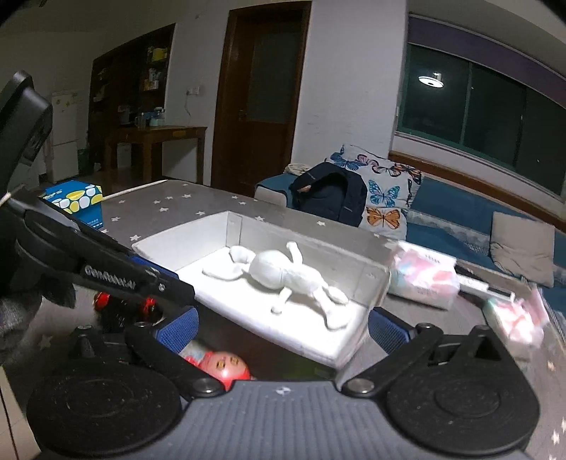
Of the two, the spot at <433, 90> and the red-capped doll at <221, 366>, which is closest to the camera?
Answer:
red-capped doll at <221, 366>
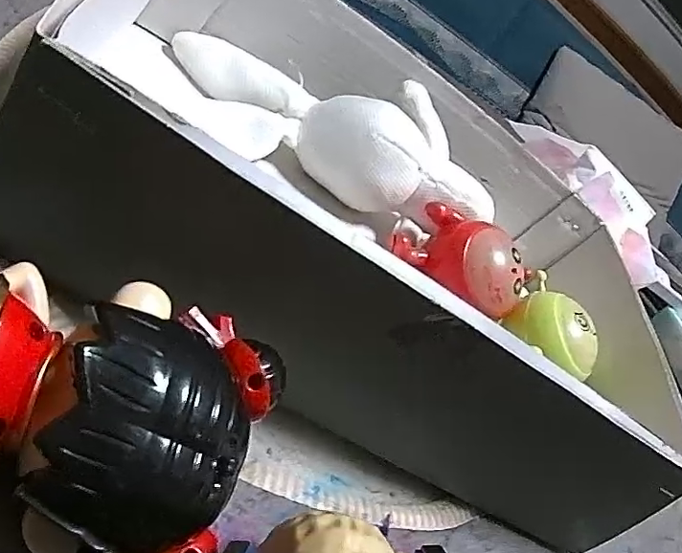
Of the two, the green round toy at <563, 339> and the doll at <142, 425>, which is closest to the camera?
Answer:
doll
